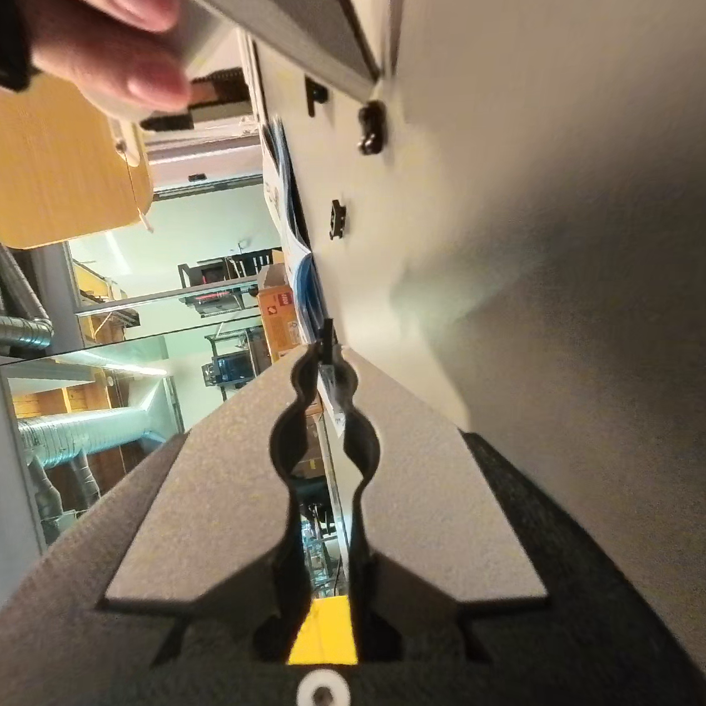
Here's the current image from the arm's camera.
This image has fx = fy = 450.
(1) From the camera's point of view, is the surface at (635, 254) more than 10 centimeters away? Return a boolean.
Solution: false
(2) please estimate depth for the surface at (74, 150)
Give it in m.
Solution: around 0.538 meters
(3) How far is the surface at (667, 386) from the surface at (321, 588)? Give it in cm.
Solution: around 524.8 centimeters
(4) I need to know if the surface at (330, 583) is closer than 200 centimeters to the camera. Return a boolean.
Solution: false
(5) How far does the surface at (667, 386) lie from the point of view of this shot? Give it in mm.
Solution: around 56 millimeters
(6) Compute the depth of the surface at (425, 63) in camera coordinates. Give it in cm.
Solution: around 10.7 centimeters
